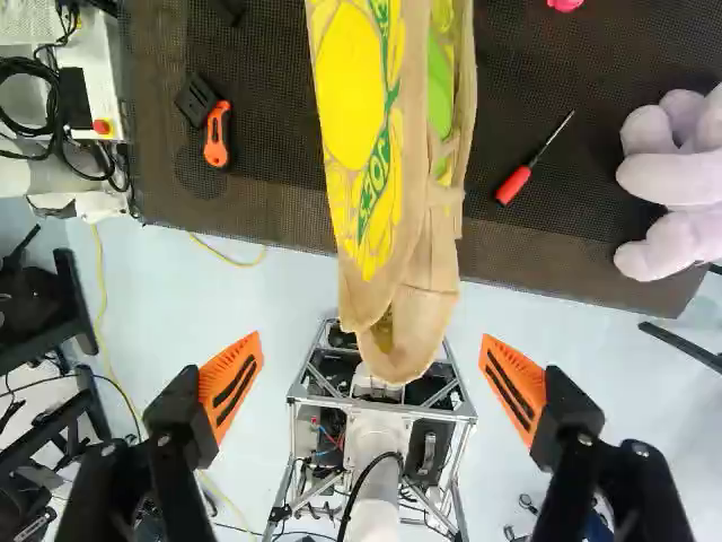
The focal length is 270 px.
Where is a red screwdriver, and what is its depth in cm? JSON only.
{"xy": [514, 183], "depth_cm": 45.0}
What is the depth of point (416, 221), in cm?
21.5
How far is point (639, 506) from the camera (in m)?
0.08
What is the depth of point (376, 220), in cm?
30.0
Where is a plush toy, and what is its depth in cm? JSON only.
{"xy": [670, 168], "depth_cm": 33.1}
